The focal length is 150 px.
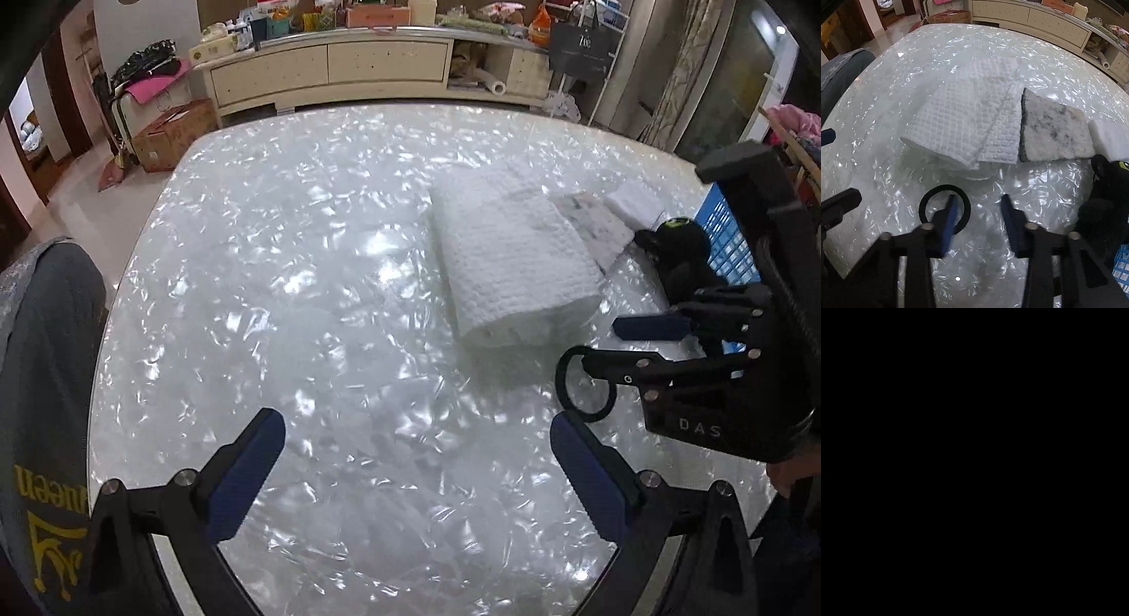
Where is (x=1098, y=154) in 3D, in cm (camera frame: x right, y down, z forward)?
(12.9, -0.2, 11.1)

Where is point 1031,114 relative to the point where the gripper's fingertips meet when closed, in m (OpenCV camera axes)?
(0.049, -0.081, 0.001)

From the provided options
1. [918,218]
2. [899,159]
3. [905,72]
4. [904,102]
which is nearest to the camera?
[918,218]

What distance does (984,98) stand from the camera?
0.11 m

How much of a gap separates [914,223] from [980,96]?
123 millimetres

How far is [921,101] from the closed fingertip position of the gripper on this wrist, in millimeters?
131

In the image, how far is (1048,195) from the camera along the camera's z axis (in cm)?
11.5

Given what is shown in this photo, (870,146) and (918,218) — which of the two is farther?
(870,146)

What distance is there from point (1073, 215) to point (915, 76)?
0.26 meters

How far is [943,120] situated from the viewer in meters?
0.10

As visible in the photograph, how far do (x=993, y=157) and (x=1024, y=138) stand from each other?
1.44 inches

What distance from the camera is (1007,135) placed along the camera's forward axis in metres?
0.11

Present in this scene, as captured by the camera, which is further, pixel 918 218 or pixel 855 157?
pixel 855 157

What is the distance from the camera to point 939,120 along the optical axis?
106mm

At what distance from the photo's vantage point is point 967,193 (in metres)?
0.12

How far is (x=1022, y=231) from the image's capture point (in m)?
0.07

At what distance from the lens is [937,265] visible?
97mm

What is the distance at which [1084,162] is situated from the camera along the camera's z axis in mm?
123

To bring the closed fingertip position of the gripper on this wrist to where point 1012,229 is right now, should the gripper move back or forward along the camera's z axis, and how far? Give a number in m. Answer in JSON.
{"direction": "back", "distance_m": 0.047}

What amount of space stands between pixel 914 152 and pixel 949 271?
11.6 cm

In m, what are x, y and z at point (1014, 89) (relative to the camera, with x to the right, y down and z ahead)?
(0.036, -0.058, 0.119)

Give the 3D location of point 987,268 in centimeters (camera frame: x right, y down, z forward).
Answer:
(1.1, 9.7, 9.5)

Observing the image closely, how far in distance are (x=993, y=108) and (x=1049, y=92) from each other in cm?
10.6

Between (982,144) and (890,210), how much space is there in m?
0.11

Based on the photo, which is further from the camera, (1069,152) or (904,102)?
(904,102)

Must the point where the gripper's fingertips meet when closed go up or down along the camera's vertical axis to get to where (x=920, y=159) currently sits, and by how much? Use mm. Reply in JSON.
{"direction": "up", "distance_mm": 38}

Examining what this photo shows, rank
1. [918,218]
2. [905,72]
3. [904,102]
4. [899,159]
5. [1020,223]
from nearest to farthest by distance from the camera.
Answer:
[1020,223] → [918,218] → [899,159] → [904,102] → [905,72]
